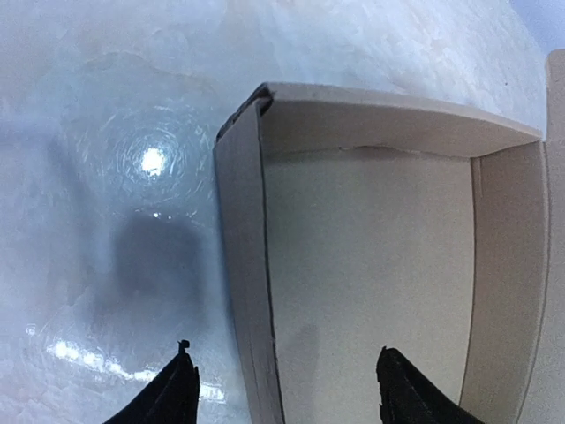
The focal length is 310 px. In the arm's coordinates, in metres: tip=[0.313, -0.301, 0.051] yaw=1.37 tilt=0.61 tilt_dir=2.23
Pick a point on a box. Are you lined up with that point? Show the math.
Box: at (385, 216)
Spot straight below the gripper: (249, 328)
Offset right in the image ≈ 0.082 m
Offset up in the image ≈ 0.046 m
Image right, in the arm's axes = (cos(yaw), sin(yaw)) = (cos(1.37), sin(1.37)) = (0.199, 0.980)
Image up, in the arm's axes = (-sin(yaw), cos(yaw)) = (-0.980, 0.199)
Move = offset right × image right + offset up × image up = 0.082 × (0.199, 0.980) + 0.046 × (-0.980, 0.199) = (-0.029, 0.090) m
Target = tip + move = (0.313, -0.301) + (-0.029, 0.090) = (0.284, -0.211) m
Distance to move = √((-0.029)² + 0.090²) = 0.095 m
Lined up (within 0.02 m)? 0.095 ≥ 0.02, so no
